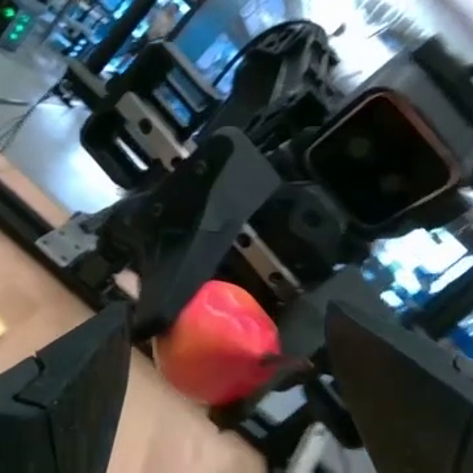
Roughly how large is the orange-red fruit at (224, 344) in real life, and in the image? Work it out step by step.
Real span ≈ 3.0 cm
Edge pixels: (182, 392), (259, 306)
Span in pixels = sqrt((259 - 182)^2 + (392 - 306)^2) = 115 px
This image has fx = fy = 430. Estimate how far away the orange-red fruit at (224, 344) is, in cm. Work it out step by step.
Distance from the camera = focal length * real span / span in pixels = 430 * 3.0 / 115 = 11.2 cm
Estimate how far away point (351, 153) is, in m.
0.17
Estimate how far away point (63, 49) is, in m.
4.71
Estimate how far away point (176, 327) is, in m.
0.11
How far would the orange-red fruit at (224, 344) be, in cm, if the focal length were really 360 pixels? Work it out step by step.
Distance from the camera = focal length * real span / span in pixels = 360 * 3.0 / 115 = 9.4 cm
